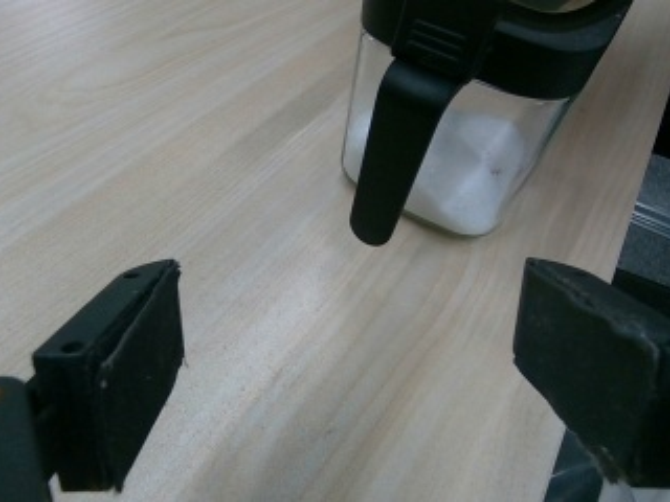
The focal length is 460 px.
What's the distance to the spot at (47, 201) from the camera position, in centimeters? Roughly is fine. Digits only.
Answer:
18
What's the distance to the spot at (578, 369) from the camera position, in centimeters? Roughly is fine. Digits only.
Answer:
8
What's the distance to the jar at (465, 147) from the camera position, in centimeters? Roughly is fine. Digits only.
Answer:
16
What's the distance to the spot at (103, 260) from the camera position, in centimeters? Roughly is fine. Digits only.
Answer:
16
What's the distance to the spot at (380, 369) from the camera position, in centimeters? Roughly is fine. Digits only.
Answer:
15
What's the distance to the spot at (122, 40) from the camera position, in centimeters? Roughly is fine. Digits only.
Answer:
26
